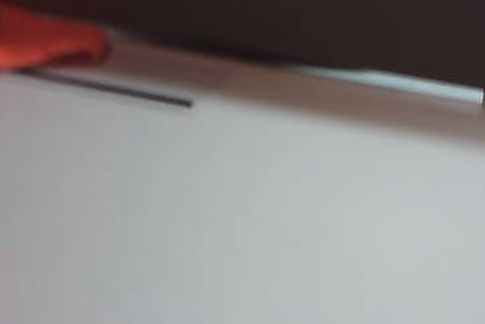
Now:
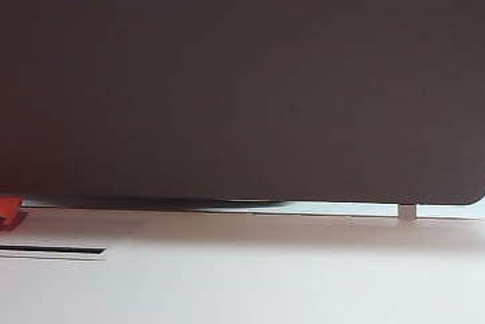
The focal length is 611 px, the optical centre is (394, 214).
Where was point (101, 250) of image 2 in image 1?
[189, 103]
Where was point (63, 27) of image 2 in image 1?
out of view
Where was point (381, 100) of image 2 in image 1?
out of view
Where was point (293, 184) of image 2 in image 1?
[380, 56]
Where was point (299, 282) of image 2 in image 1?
[384, 171]
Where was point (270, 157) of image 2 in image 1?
[360, 24]
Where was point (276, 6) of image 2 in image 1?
out of view
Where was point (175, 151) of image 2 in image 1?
[263, 4]
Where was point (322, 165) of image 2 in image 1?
[413, 41]
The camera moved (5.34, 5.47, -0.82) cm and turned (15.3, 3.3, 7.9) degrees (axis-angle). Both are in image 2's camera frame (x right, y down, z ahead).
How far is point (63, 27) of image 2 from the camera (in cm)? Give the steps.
In image 1: out of view, so can't triangulate
Estimated depth ~ 70.1 cm
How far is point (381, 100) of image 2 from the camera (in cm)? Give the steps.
In image 1: out of view, so can't triangulate
Estimated depth ~ 69.7 cm
